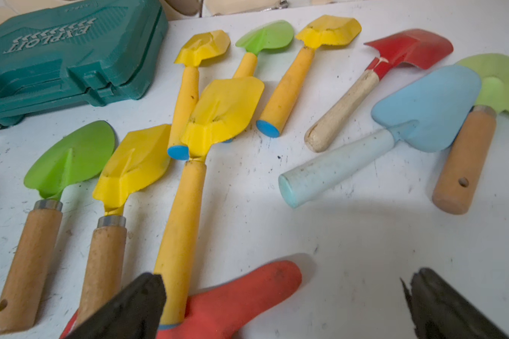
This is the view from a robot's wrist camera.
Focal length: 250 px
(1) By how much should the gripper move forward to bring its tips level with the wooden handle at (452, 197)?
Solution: Around 77mm forward.
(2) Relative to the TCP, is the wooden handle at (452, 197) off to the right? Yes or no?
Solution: yes
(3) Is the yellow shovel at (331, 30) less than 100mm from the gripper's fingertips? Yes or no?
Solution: no
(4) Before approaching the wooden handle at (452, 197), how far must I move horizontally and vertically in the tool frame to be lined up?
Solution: Move 115mm right and 20mm down.
